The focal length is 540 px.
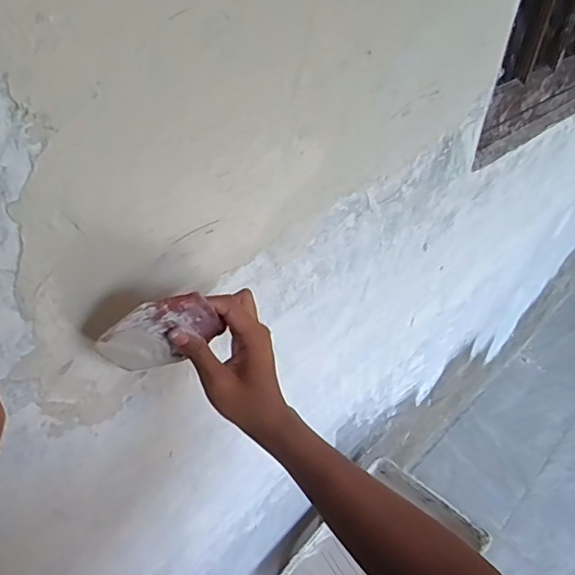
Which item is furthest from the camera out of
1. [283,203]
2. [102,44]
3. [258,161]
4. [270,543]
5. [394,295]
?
[270,543]

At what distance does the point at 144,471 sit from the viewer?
610 millimetres

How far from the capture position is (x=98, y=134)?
360 millimetres

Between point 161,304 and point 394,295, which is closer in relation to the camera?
point 161,304

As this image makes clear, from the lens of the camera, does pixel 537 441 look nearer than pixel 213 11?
No

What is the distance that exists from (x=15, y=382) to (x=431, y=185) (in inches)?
23.52

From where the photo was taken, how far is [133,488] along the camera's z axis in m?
0.616

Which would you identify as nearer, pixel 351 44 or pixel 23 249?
pixel 23 249

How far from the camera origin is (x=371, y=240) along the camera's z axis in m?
0.731

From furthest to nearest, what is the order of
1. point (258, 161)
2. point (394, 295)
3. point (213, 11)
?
point (394, 295) > point (258, 161) > point (213, 11)

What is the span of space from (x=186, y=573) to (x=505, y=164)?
85.5cm

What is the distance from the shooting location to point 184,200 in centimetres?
44.7

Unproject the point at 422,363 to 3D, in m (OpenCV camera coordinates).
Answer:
(0.309, 0.172, 1.236)

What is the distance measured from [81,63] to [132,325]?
187 mm

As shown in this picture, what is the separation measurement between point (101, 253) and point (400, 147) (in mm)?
408

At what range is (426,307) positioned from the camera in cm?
103.9

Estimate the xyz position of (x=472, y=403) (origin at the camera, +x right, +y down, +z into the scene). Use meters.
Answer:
(0.639, 0.401, 1.877)

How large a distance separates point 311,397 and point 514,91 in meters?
0.622

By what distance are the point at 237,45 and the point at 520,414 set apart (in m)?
1.810

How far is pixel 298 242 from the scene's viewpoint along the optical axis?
611 mm

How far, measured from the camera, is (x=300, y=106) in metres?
0.490

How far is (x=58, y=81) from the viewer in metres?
0.324

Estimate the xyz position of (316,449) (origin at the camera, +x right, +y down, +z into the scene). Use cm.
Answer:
(2.6, 14.3, 47.9)
